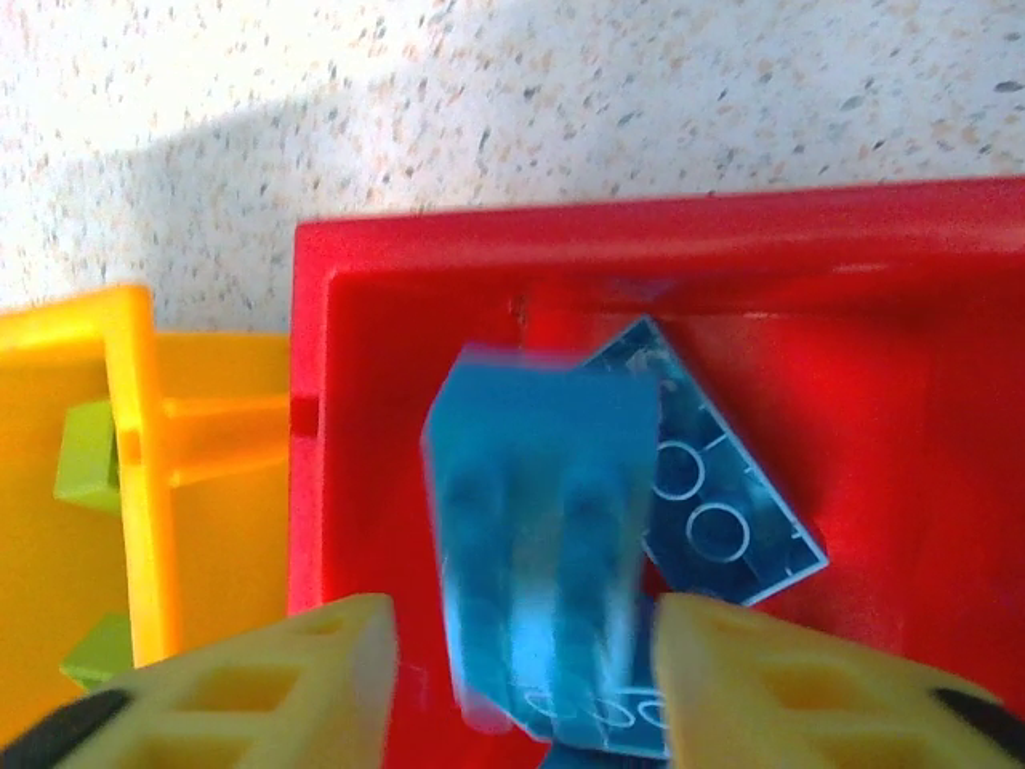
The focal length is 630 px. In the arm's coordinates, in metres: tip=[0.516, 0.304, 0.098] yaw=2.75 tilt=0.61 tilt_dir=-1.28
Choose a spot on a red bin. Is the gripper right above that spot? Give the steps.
Red bin: at (345, 483)
Spot straight below the gripper: (535, 614)
Error right in the image ≈ -0.038 m
Error up in the image ≈ 0.018 m
Image right, in the arm's axes = (cos(yaw), sin(yaw)) = (cos(2.75), sin(2.75)) = (-0.924, 0.382)
Image up, in the arm's axes = (-sin(yaw), cos(yaw)) = (-0.382, -0.924)
Move = error right · image right + error up · image up = -0.038 · (-0.924, 0.382) + 0.018 · (-0.382, -0.924) = (0.028, -0.031) m
New position = tip + move = (0.516, 0.304) + (0.028, -0.031) = (0.544, 0.273) m
Length of the move = √(0.028² + (-0.031)²) = 0.042 m
Lined up (within 0.02 m)? 0.042 ≥ 0.02, so no
